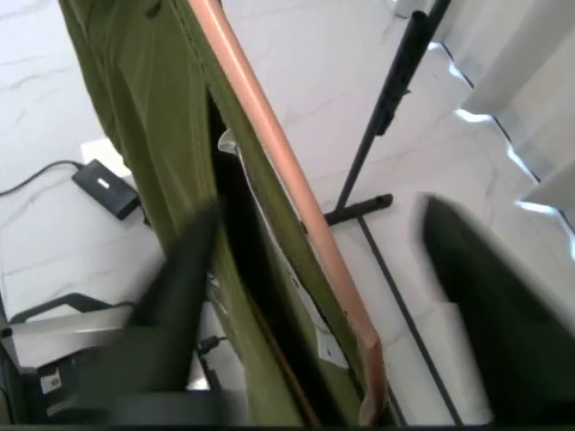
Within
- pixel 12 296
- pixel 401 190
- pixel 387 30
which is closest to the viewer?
pixel 12 296

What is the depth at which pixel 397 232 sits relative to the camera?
4.034 feet

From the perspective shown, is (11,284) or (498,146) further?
(498,146)

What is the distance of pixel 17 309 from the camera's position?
1.05 metres

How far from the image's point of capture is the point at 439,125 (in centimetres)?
142.5

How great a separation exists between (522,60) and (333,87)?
631mm

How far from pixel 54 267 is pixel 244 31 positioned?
3.629 ft

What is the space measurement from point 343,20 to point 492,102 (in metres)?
0.69

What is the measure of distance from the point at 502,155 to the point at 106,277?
139.8 cm

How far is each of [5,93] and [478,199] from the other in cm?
168.2

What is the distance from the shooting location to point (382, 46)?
5.140ft

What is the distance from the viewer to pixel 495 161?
137.5cm

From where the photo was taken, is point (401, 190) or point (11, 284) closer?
point (11, 284)

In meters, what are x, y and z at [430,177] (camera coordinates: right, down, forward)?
(0.496, -0.132, 1.325)

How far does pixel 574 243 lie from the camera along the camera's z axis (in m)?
1.25

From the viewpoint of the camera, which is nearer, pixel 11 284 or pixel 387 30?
pixel 11 284

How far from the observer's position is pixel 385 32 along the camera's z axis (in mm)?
1599

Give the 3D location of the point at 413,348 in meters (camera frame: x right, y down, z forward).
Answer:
(0.361, 0.380, 1.089)

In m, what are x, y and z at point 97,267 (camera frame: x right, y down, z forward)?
(-0.557, 0.152, 1.134)

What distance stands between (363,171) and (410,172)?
0.537 ft

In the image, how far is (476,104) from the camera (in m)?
1.41

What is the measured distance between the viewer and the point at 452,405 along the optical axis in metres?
1.03

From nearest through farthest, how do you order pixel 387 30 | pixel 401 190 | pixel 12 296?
pixel 12 296, pixel 401 190, pixel 387 30
